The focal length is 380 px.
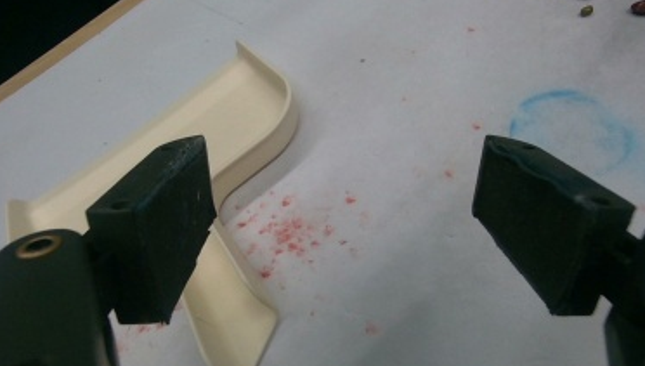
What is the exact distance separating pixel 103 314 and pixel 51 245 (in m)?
0.020

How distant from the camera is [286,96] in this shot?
0.646ft

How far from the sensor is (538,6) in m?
0.206

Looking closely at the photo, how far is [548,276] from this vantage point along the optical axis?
8.1cm

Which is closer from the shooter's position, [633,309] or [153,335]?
[633,309]

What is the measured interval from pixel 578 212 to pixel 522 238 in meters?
0.018

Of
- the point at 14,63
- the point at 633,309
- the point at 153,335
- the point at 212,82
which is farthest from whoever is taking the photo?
the point at 14,63

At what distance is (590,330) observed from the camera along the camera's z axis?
0.121 m

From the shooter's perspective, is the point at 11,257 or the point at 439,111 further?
the point at 439,111

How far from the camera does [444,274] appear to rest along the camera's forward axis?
14.4cm

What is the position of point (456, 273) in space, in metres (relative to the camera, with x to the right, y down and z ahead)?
(0.051, 0.034, 0.143)

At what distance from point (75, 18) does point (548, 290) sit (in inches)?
71.69

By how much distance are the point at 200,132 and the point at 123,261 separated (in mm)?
170

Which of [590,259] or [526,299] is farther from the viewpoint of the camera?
[526,299]

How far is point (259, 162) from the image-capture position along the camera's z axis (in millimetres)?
194

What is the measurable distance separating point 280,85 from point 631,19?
0.592 feet

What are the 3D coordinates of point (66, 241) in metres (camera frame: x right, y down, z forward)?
(-0.049, 0.011, 0.071)

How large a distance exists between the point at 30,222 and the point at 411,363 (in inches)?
9.20

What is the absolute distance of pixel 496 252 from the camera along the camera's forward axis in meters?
0.143

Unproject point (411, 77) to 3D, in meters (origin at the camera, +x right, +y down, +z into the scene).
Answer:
(0.049, -0.058, 0.206)

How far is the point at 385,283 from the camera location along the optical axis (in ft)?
0.488

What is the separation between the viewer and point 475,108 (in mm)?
181

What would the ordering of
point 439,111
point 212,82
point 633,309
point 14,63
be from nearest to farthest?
point 633,309
point 439,111
point 212,82
point 14,63
